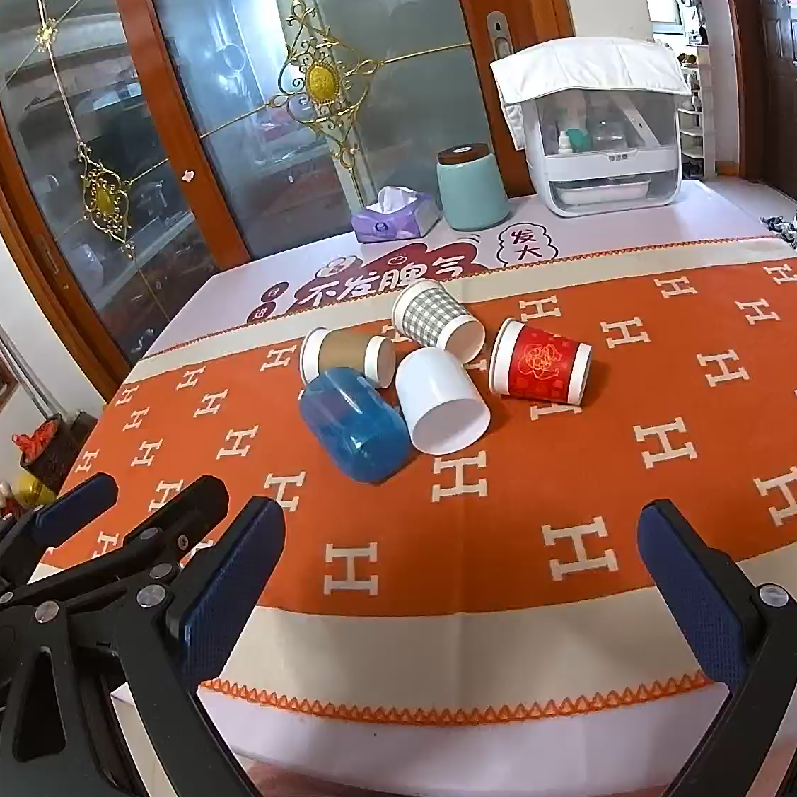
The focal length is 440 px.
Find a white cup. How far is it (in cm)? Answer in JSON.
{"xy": [441, 409], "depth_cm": 34.3}
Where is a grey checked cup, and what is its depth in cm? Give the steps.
Pixel: (438, 320)
Endpoints: (403, 291), (472, 359)
Size in pixels = sqrt((472 - 403)**2 + (359 - 291)**2) = 97 px
Physical size ~ 10.4 cm
Depth = focal length * physical size / size in pixels = 440 * 10.4 / 97 = 47.2 cm
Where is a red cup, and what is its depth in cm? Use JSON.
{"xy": [538, 363], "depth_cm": 35.7}
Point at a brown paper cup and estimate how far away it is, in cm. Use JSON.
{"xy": [347, 356], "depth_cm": 42.3}
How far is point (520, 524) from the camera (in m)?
0.311
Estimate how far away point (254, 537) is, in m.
0.096
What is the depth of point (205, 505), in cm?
14.1
